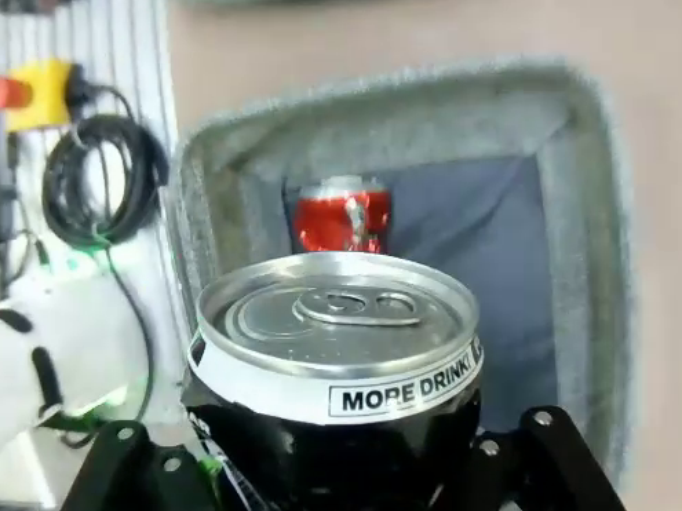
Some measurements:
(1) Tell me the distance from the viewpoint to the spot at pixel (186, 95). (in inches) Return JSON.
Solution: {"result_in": 12.8}
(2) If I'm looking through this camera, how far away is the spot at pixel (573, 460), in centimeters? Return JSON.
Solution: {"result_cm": 9.3}
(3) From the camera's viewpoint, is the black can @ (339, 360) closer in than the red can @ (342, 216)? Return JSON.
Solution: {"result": true}
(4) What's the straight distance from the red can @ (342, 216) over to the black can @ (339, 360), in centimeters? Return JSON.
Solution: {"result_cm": 16.6}
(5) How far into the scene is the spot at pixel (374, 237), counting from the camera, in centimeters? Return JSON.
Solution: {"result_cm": 26.6}
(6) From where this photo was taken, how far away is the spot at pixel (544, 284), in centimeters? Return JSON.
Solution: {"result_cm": 28.6}
